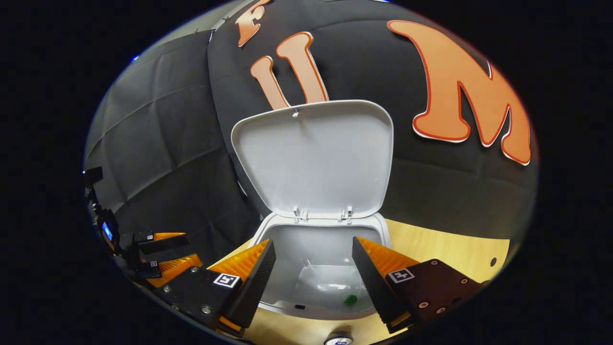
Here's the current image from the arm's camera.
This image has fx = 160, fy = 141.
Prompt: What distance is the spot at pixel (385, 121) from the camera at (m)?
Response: About 0.157 metres.

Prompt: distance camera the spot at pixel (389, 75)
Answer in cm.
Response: About 22.0 centimetres.

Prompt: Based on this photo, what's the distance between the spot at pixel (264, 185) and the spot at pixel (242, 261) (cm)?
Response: About 19.8 centimetres.

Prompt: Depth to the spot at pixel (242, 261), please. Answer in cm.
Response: About 10.1 centimetres.

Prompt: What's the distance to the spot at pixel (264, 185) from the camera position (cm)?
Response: About 28.7 centimetres.

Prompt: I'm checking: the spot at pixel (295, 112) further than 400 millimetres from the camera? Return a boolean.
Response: False

